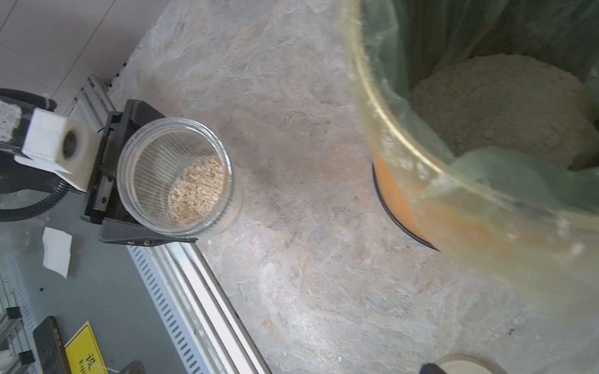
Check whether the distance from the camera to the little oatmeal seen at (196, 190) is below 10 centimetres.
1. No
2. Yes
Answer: 1. No
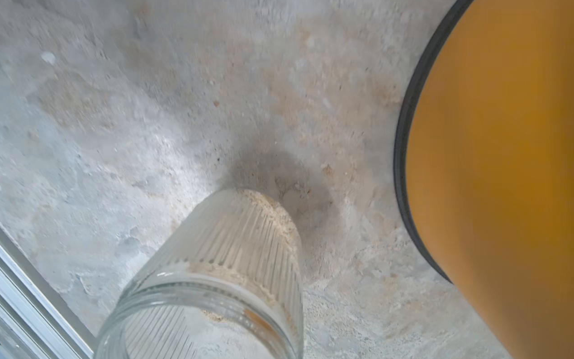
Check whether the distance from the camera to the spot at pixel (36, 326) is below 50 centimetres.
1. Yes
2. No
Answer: 1. Yes
